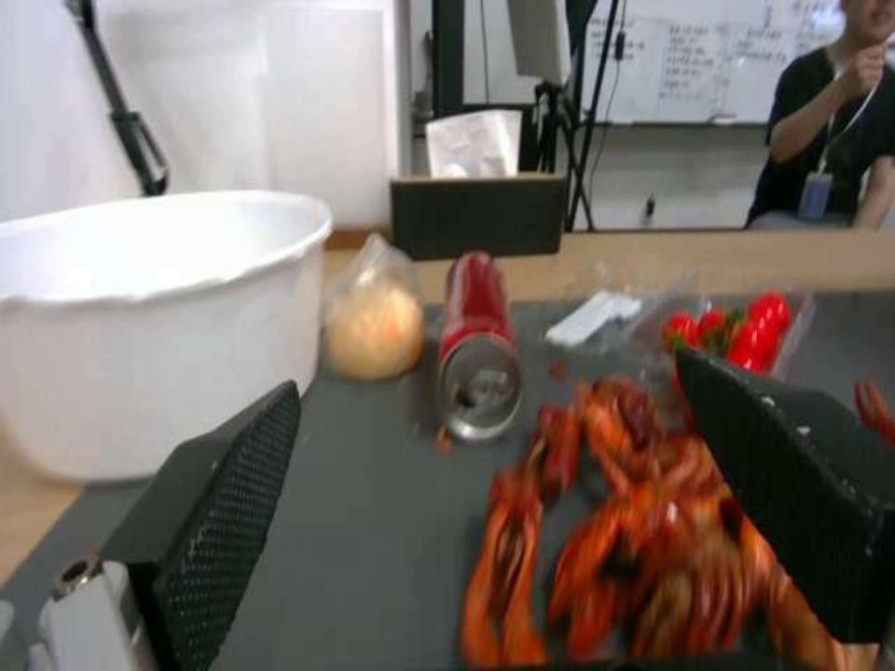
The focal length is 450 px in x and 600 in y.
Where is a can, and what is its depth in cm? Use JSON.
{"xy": [480, 349], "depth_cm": 26.6}
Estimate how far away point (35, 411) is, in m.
0.23
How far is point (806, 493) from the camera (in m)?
0.08
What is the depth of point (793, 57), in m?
2.24
